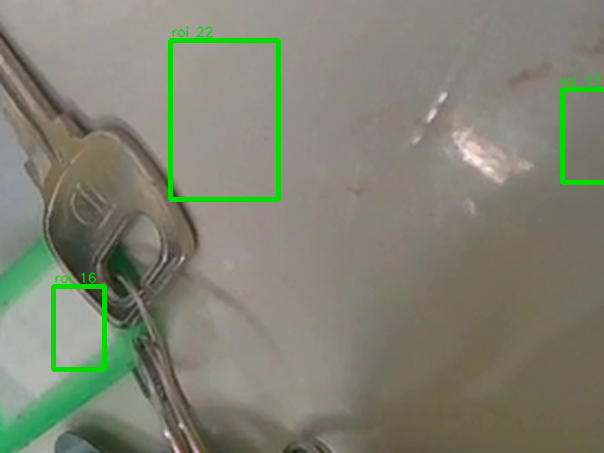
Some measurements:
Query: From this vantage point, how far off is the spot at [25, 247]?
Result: 0.134 m
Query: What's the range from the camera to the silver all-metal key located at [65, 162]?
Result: 0.110 m
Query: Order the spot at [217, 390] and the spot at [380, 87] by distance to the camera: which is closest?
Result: the spot at [380, 87]
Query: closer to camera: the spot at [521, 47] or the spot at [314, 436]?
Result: the spot at [521, 47]
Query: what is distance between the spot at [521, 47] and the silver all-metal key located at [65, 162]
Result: 0.067 m
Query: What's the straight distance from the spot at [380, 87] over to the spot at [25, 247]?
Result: 0.079 m
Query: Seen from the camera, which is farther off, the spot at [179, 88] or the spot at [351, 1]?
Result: the spot at [179, 88]
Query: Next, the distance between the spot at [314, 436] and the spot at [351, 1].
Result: 0.054 m
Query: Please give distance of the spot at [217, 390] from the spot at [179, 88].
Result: 0.042 m
